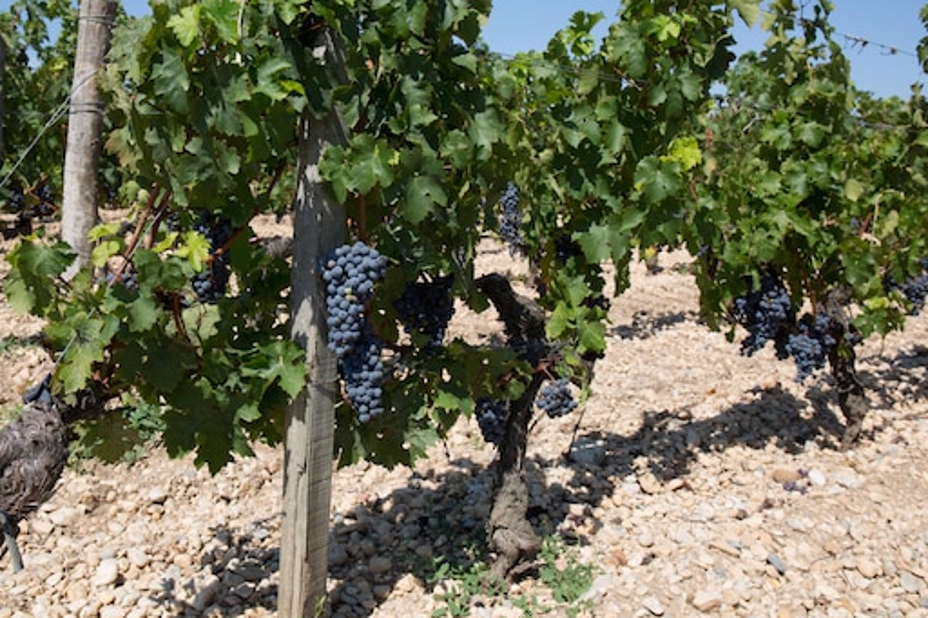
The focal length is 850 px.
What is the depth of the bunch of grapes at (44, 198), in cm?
762.9
